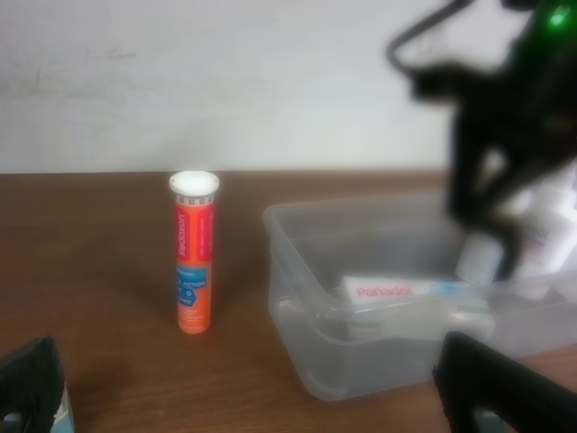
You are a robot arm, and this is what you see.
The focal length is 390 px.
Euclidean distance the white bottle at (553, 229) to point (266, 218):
10.7 inches
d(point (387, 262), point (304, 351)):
6.6 inches
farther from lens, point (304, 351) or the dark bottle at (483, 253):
The dark bottle at (483, 253)
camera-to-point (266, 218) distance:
12.7 inches
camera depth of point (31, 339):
11.6 inches
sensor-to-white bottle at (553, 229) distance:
15.1 inches
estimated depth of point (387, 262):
16.5 inches
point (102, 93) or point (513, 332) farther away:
Point (102, 93)
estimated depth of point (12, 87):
19.4 inches
